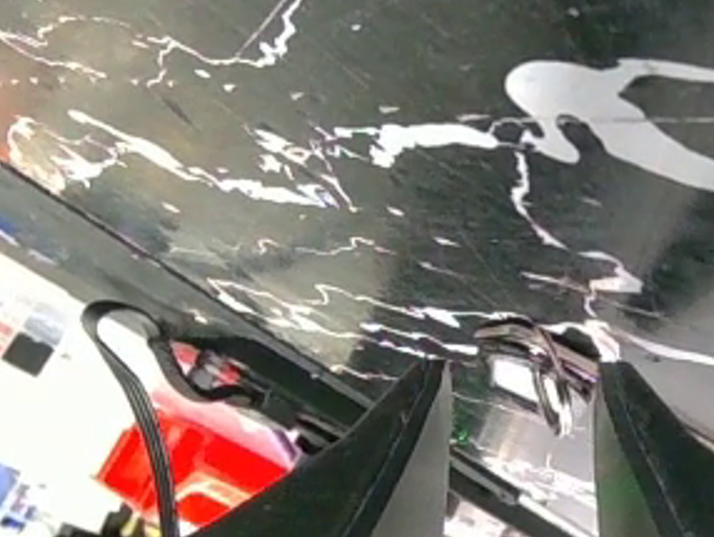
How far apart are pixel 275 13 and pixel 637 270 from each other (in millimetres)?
52

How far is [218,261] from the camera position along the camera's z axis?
0.752 ft

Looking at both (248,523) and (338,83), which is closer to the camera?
(248,523)

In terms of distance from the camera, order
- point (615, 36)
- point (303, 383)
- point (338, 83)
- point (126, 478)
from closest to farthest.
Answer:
point (615, 36) < point (338, 83) < point (303, 383) < point (126, 478)

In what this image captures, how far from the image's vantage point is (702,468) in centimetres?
9.5

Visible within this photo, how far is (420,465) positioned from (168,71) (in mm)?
62

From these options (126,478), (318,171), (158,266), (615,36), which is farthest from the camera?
(126,478)

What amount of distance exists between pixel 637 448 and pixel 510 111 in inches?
1.50

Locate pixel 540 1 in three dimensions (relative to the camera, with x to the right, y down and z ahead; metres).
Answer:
(0.015, -0.022, 0.077)

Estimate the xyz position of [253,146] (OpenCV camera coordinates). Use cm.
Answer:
(-1.4, -1.8, 14.4)

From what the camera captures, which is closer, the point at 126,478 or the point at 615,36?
the point at 615,36

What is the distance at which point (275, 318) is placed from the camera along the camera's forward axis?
258 millimetres

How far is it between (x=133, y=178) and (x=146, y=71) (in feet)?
0.195

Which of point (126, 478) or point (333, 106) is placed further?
point (126, 478)

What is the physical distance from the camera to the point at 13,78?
0.172 m

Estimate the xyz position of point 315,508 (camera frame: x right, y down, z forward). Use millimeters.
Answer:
(-3, 21, 90)

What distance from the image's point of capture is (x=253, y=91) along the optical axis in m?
0.125

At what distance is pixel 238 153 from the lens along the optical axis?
15.1cm

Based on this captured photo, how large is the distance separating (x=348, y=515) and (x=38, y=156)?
0.151m

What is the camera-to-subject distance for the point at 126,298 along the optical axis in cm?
36.0

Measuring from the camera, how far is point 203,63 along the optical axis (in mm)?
125

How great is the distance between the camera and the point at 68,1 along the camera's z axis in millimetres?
128

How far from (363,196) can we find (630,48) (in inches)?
2.67
